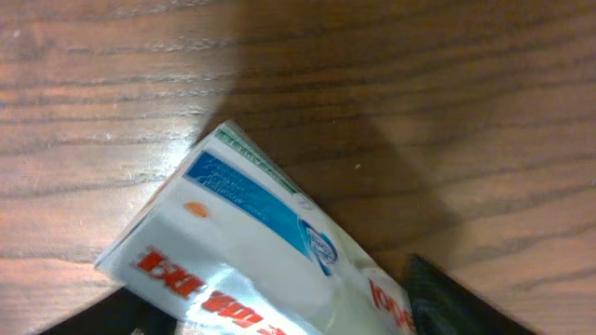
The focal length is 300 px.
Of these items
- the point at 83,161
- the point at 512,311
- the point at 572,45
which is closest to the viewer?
the point at 572,45

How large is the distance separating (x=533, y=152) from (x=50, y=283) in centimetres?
20.4

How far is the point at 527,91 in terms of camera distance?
9.3 centimetres

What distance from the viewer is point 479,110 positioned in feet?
0.32

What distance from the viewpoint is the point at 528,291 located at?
131mm

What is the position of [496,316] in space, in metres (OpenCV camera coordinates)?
(0.040, 0.030, 0.060)

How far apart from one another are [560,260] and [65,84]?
0.20 meters

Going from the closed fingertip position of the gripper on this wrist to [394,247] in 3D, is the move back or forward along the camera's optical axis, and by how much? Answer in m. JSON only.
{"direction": "forward", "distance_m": 0.027}

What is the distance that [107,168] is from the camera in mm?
109

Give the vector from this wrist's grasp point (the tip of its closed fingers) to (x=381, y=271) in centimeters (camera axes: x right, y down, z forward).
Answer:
(3.4, 0.6, 2.3)

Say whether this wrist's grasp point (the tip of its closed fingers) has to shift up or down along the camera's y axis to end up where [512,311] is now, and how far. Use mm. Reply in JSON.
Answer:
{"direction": "down", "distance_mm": 31}

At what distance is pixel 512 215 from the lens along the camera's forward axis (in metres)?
0.11

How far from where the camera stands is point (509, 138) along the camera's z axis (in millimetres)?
100

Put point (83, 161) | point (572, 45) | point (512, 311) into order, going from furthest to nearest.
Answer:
point (512, 311), point (83, 161), point (572, 45)

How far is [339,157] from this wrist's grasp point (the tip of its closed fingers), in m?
0.04

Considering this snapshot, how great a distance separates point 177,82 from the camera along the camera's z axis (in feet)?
0.31

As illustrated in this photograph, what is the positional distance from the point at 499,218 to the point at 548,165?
0.03 meters

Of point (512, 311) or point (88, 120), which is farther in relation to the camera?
point (512, 311)

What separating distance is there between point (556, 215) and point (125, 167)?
0.16 metres

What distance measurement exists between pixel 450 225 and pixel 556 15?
7.4 cm

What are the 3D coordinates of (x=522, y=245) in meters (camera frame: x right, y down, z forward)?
(0.091, 0.032, 0.119)

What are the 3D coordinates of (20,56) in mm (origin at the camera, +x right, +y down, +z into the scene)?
(-85, -34, 93)

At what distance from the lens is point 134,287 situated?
0.06 m

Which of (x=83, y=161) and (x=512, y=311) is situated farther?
(x=512, y=311)

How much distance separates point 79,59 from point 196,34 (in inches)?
1.51

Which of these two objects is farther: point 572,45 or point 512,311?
point 512,311

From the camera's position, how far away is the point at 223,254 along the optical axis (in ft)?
0.20
